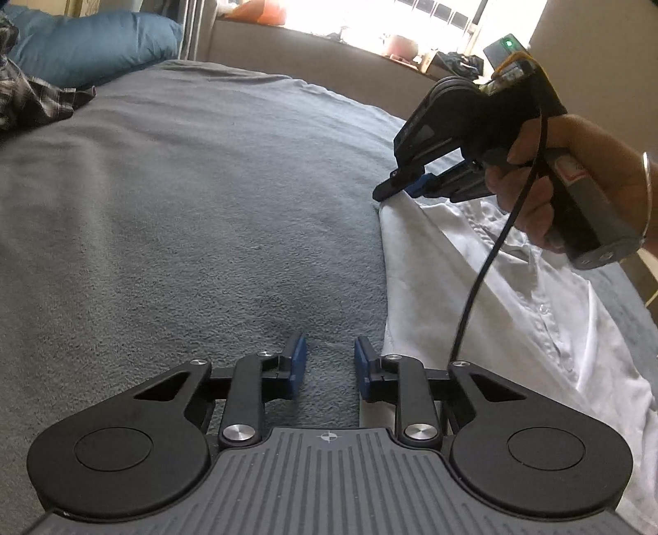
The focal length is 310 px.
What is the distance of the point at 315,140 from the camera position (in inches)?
14.66

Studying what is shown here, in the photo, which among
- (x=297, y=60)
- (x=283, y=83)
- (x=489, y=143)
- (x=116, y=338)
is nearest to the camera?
(x=116, y=338)

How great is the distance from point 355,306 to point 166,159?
22.1 centimetres

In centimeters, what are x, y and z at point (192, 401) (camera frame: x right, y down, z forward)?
(-3.8, 3.5, 7.3)

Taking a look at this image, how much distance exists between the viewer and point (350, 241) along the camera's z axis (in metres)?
0.233

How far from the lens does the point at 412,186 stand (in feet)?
0.909

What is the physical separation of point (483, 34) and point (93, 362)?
2313mm

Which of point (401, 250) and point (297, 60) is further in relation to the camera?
point (297, 60)

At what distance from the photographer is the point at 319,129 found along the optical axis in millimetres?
412

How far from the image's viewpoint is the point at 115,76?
400 mm

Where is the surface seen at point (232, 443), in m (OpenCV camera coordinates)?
(-0.022, 0.039, 0.059)

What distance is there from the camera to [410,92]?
46.83 inches

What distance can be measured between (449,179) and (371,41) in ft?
6.006

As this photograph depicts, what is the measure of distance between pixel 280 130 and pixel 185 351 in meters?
0.322

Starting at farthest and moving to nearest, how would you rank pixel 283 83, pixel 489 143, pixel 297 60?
pixel 297 60, pixel 283 83, pixel 489 143

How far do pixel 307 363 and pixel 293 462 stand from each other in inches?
3.86

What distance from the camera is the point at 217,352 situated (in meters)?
0.139

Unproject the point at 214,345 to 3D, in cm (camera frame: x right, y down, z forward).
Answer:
(-5.7, 3.6, 14.1)

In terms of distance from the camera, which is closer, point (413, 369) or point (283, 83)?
point (413, 369)

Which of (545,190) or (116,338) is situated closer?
(116,338)

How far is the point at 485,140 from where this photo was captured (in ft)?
0.608

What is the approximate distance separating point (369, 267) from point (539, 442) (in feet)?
0.567

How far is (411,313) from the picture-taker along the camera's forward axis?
0.184m
